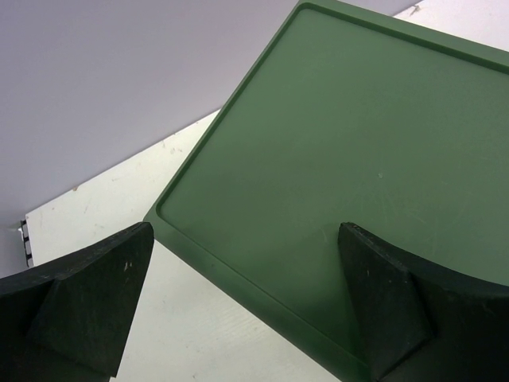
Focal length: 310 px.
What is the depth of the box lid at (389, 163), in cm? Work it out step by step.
Real span: about 18.3 cm
Endpoints: (271, 327), (476, 43)
Span in the image = sqrt((476 - 271)^2 + (327 - 43)^2) = 350 px
Depth = focal length * real span / span in the image = 310 * 18.3 / 350 = 16.2 cm
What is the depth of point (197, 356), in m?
0.356
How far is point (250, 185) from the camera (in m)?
0.172
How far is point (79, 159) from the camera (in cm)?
41.6
